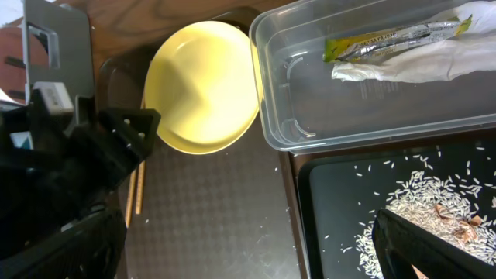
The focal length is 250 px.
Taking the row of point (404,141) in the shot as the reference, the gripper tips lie below it.
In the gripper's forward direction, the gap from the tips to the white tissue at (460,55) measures 0.190 metres.
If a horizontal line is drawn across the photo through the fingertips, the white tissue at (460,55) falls above it.
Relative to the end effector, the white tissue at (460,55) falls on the right.
